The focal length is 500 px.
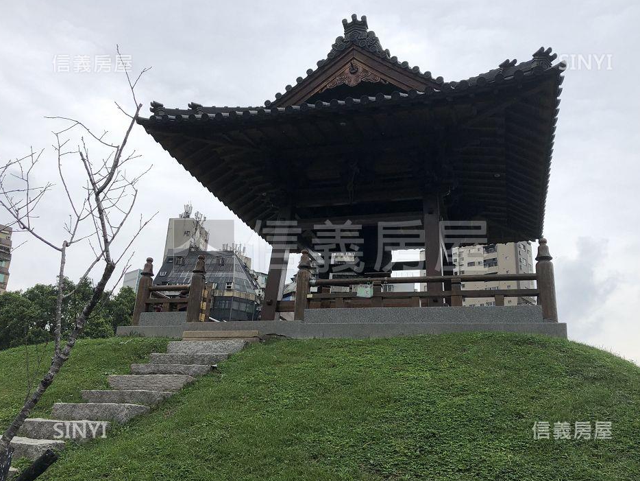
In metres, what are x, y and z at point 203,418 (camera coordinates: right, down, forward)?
(-1.52, 2.33, 6.56)

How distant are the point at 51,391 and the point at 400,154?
334 inches

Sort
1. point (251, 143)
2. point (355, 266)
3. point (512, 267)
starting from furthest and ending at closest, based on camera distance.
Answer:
1. point (512, 267)
2. point (355, 266)
3. point (251, 143)

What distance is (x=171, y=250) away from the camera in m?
63.0

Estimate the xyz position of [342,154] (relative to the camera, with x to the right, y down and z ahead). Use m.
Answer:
(0.55, -2.05, 11.94)

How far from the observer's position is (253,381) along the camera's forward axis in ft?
25.4

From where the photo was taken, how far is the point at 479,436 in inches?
222

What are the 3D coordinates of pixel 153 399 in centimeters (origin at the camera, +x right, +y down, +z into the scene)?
(-251, 238, 758)

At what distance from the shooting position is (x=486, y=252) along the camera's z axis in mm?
72464

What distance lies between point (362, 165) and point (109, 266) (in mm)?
8637

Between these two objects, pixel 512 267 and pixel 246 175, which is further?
pixel 512 267

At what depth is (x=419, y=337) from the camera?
9.31m

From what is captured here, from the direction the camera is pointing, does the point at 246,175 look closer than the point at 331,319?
No

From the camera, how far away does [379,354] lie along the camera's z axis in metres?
8.47

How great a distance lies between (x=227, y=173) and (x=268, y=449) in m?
9.03

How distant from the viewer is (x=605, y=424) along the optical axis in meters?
5.84

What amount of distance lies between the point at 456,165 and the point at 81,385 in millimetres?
9182

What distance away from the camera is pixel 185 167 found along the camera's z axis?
42.0 feet

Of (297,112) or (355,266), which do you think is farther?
(355,266)

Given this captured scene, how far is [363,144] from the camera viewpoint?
11.6m

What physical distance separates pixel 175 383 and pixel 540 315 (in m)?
6.89

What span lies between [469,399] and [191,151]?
29.2 feet

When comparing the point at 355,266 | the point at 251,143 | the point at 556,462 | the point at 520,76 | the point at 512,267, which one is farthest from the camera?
the point at 512,267
